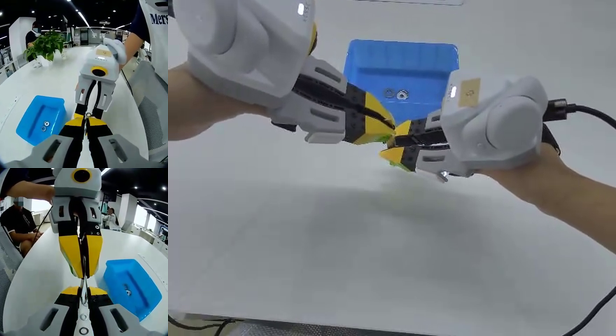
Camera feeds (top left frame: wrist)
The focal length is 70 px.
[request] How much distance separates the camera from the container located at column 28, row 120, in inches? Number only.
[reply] 6.7
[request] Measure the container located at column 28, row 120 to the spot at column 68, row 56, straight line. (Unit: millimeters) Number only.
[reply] 864
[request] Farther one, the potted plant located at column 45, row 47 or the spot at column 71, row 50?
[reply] spot at column 71, row 50
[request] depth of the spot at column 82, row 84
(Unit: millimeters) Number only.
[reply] 166
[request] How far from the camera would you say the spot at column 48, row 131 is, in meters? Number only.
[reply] 0.176
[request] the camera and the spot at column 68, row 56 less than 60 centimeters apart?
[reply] No.
